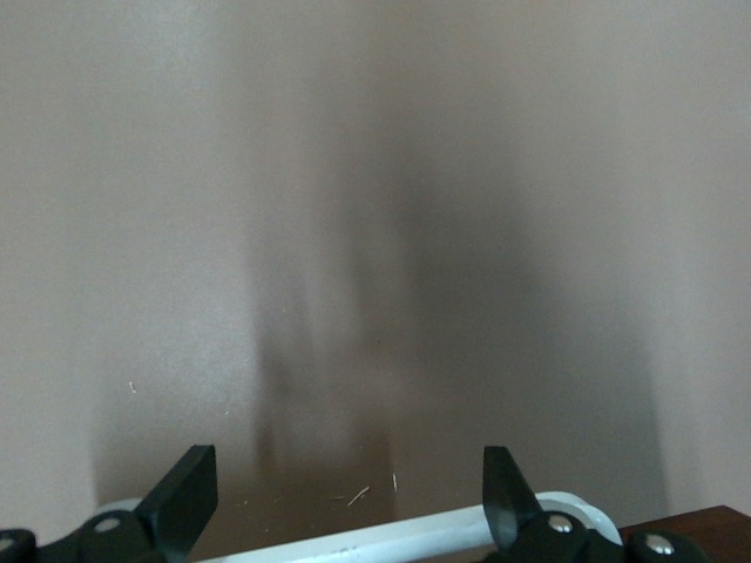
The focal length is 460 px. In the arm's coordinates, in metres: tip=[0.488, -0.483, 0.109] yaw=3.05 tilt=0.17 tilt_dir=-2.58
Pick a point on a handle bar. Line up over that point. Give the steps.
Handle bar: pixel (387, 538)
Spot straight below the gripper: (337, 389)
Offset right in the picture ≈ 0.010 m
Offset up in the picture ≈ -0.016 m
Picture right, in the arm's axes = (cos(yaw), sin(yaw)) = (cos(3.05), sin(3.05)) = (-0.996, 0.091)
Picture up, in the arm's axes = (-sin(yaw), cos(yaw)) = (-0.091, -0.996)
Move = offset right × picture right + offset up × picture up = 0.010 × (-0.996, 0.091) + (-0.016) × (-0.091, -0.996) = (-0.009, 0.017) m
Goal = tip + move = (0.488, -0.483) + (-0.009, 0.017) = (0.479, -0.466) m
Distance to move = √((-0.009)² + 0.017²) = 0.019 m
Lined up already (within 0.02 m)? 0.019 < 0.02, so yes
